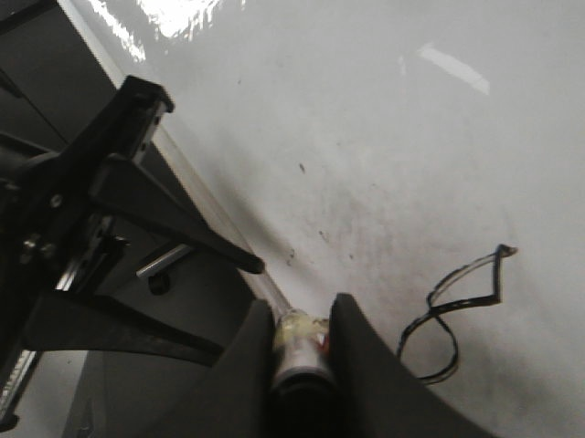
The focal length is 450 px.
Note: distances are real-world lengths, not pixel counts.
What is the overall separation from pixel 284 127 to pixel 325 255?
0.089 m

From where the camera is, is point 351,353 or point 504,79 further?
point 504,79

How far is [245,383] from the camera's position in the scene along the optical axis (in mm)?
75

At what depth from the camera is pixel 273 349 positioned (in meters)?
0.102

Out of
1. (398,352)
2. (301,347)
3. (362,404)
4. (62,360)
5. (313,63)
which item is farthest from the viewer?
(62,360)

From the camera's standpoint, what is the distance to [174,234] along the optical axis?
7.76 inches

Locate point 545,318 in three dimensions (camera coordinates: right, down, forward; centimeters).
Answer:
(9.8, 4.3, 17.8)

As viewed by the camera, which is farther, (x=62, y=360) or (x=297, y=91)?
(x=62, y=360)

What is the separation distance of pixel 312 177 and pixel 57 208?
0.469ft

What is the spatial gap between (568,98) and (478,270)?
0.077 metres

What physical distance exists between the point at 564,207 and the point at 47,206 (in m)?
0.198

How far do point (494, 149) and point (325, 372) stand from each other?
0.465 ft

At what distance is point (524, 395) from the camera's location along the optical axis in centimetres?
18.5

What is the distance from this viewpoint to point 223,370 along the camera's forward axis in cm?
8.0

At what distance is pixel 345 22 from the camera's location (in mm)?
251

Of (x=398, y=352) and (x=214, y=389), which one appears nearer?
(x=214, y=389)

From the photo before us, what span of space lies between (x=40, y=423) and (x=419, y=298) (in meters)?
0.390

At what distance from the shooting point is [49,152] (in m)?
0.180

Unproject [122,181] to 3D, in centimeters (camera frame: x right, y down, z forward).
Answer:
(-7.5, -1.2, 19.4)

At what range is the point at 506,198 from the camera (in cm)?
18.7

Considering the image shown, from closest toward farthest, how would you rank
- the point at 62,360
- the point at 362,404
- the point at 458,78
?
1. the point at 362,404
2. the point at 458,78
3. the point at 62,360

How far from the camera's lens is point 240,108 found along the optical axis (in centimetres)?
33.1

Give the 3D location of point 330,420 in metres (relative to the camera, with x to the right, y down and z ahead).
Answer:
(0.006, 0.039, 0.084)
